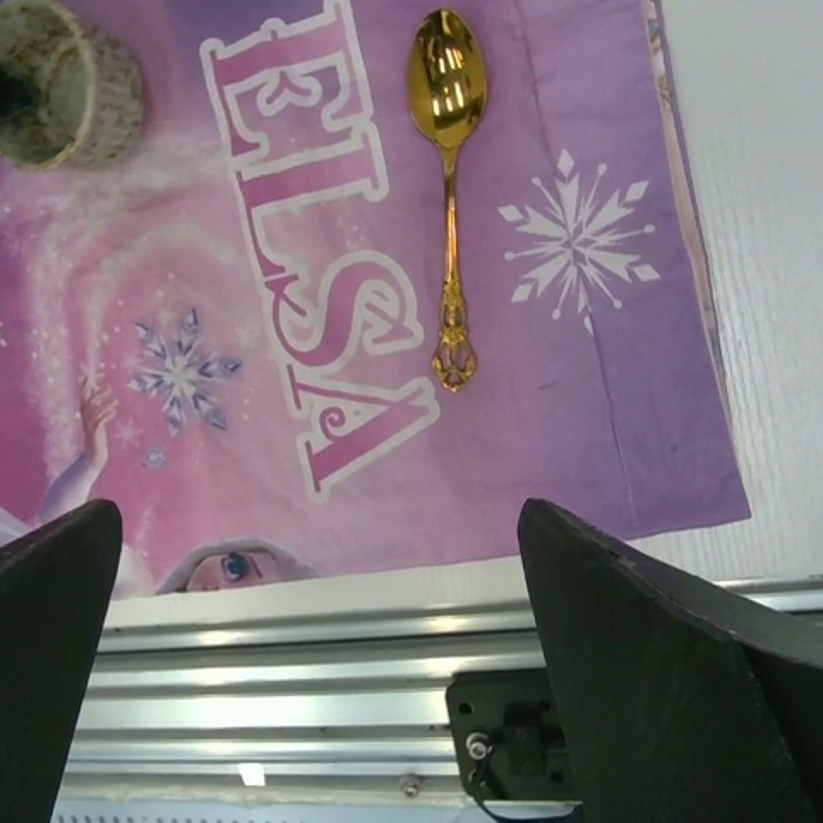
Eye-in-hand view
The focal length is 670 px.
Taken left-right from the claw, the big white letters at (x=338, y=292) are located 6 mm to the right.
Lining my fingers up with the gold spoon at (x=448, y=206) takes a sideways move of 56 mm to the right.
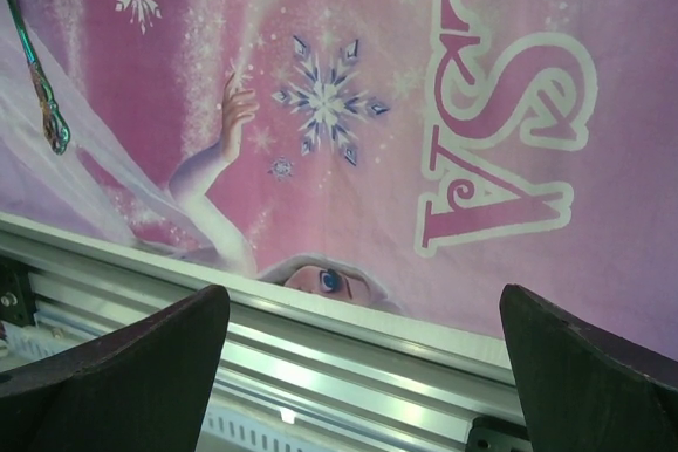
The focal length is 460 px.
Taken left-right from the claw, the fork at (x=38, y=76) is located 229 mm to the left.
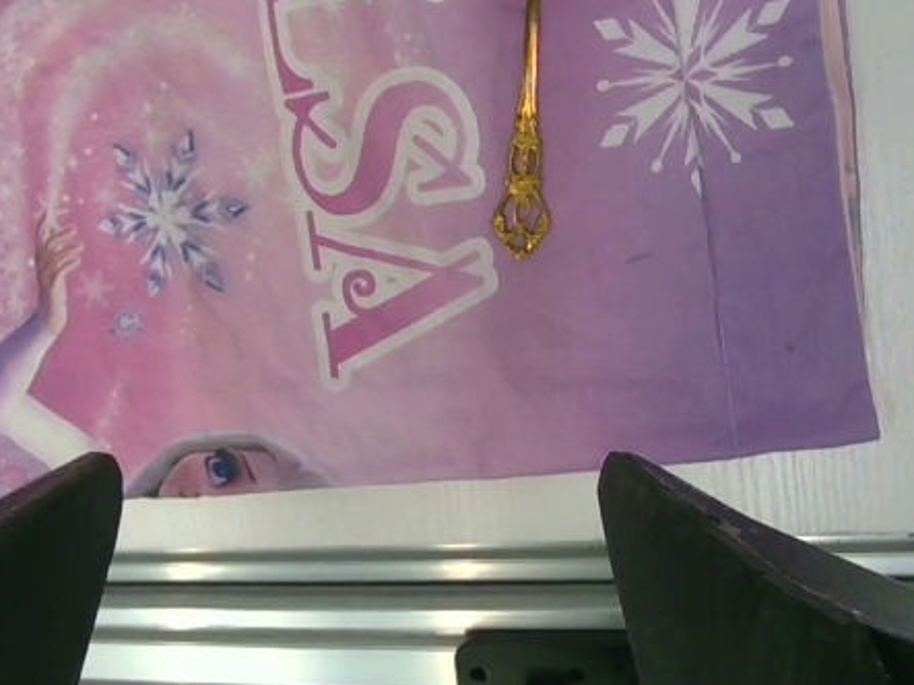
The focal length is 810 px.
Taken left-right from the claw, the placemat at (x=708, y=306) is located 123 mm to the right.
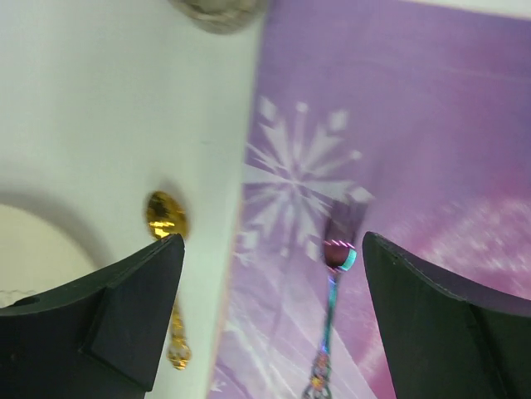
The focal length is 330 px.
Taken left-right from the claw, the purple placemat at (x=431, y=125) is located 122 mm to the right.
